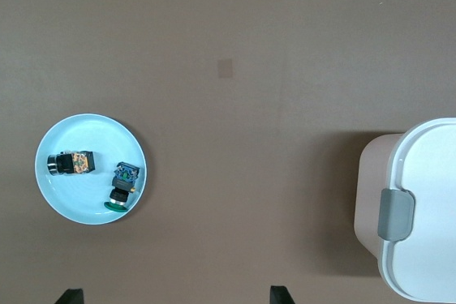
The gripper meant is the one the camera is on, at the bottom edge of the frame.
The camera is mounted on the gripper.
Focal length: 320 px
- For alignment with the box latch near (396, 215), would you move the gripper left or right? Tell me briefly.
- Right, no doubt.
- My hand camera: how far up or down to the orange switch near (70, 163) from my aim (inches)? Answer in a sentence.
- The orange switch near (70, 163) is 2.0 in up.
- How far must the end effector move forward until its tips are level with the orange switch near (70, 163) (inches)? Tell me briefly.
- Close to 13.7 in.
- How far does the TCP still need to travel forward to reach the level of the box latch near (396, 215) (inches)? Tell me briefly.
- About 8.5 in, forward only.
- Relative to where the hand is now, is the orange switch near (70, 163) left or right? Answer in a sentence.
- I'm going with left.
